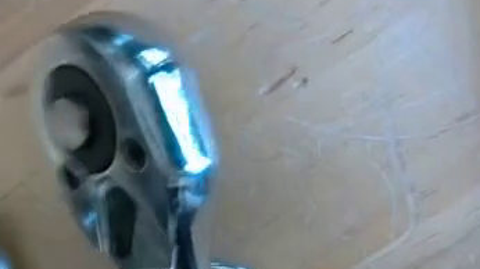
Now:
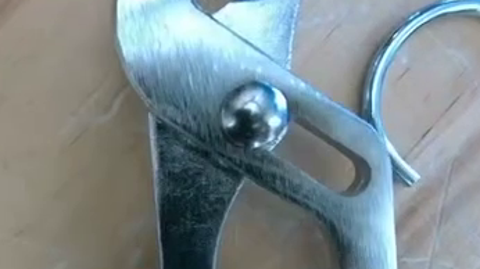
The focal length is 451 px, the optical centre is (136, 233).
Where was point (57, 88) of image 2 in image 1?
out of view
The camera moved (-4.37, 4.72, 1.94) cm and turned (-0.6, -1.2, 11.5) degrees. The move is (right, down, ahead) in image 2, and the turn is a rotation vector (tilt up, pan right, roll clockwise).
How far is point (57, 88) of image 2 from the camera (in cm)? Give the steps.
Same point in image 1: out of view, so can't triangulate
Depth by eye ≈ 9.2 cm
